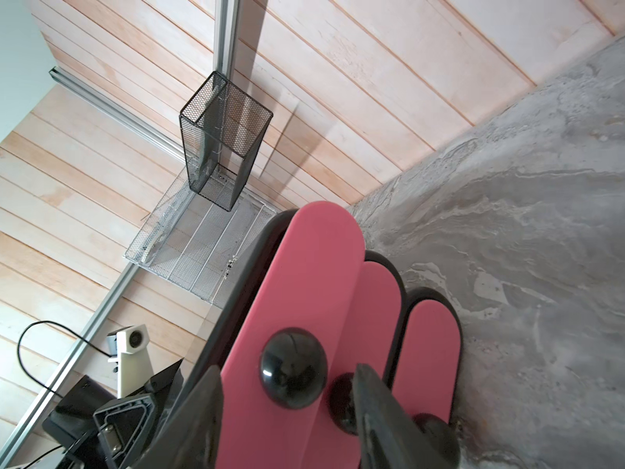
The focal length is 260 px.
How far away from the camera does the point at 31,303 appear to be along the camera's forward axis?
2.157 ft

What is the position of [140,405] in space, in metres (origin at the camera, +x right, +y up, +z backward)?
(-0.195, -0.180, -0.283)

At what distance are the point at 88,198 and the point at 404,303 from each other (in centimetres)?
94.7

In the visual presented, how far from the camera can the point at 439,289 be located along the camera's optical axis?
0.925 feet

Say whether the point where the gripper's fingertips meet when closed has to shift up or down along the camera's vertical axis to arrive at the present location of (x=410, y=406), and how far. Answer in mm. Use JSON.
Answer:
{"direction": "down", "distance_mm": 60}

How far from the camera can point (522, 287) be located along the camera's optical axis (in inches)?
8.32

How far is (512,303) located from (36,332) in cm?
101.9

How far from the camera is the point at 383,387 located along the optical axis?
79 millimetres

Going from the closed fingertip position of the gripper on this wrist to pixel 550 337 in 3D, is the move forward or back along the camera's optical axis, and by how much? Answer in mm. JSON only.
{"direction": "forward", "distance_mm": 85}

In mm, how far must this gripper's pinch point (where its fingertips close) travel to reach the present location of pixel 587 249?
212

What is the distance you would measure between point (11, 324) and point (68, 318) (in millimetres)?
133

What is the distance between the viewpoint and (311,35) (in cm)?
40.8

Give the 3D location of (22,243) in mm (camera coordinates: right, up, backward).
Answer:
(-825, -25, -676)

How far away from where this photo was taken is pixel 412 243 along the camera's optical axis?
365 millimetres

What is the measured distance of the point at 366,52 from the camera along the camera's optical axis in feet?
1.301

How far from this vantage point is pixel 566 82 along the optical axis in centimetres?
27.0

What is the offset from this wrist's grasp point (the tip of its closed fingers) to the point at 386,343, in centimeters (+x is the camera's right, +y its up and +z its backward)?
(5.7, -1.9, -8.8)

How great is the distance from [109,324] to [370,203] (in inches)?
30.66

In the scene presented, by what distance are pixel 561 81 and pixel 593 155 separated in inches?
4.35

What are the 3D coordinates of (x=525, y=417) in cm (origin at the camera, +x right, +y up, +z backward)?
(12.8, -10.3, -17.2)

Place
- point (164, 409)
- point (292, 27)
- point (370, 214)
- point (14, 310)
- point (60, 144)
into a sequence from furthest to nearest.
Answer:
point (60, 144), point (14, 310), point (370, 214), point (292, 27), point (164, 409)

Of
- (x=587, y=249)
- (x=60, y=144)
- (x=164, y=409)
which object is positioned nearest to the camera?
(x=587, y=249)

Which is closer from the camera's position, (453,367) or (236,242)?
(453,367)

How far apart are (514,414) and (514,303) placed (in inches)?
2.80

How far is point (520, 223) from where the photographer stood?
23.9 cm

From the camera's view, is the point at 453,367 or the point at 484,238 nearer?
the point at 453,367

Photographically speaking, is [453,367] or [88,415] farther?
[88,415]
